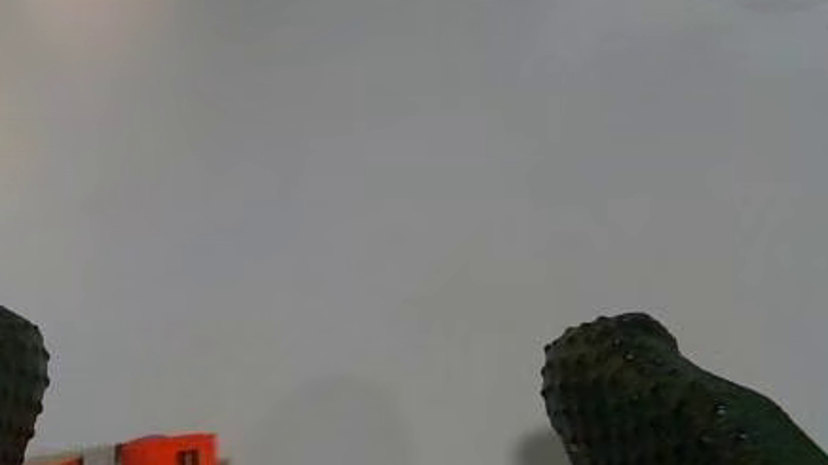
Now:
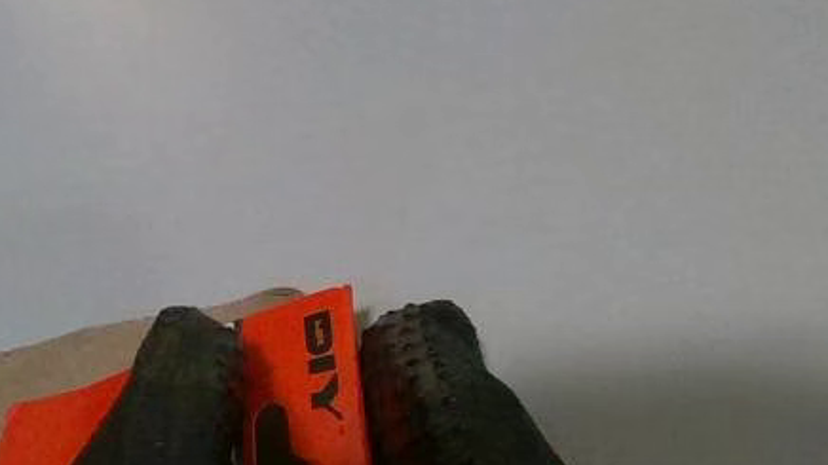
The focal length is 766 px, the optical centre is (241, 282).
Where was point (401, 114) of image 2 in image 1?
[212, 307]
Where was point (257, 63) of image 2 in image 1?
[109, 260]
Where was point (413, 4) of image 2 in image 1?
[229, 232]
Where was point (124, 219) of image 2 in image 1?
out of view
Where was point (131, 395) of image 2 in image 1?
on the gripper
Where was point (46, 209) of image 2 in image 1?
out of view
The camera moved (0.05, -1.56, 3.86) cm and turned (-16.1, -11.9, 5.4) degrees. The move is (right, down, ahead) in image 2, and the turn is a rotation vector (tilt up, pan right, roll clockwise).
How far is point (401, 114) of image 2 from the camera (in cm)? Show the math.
Same point in image 1: (212, 307)
Lens distortion: small
Without the rotation = (212, 307) rotated by (16.1, 11.9, -5.4) degrees = (367, 81)
Parallax in x = 367 - 401 = -34 px
Pixels from centre = 367 - 241 = 126 px
Depth = (focal length * move right - pixels from centre * move ahead) / parallax = (766 * 0.05 - 126 * 3.86) / (-34) = (38.3 - 486.36) / (-34) = -448.06 / (-34) = 13.2 cm
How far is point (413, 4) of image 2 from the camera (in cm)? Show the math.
Same point in image 1: (229, 232)
Lens distortion: small
Without the rotation = (229, 232) rotated by (16.1, 11.9, -5.4) degrees = (379, -4)
Parallax in x = 379 - 413 = -34 px
Pixels from centre = 379 - 241 = 138 px
Depth = (focal length * move right - pixels from centre * move ahead) / parallax = (766 * 0.05 - 138 * 3.86) / (-34) = (38.3 - 532.68) / (-34) = -494.38 / (-34) = 14.5 cm
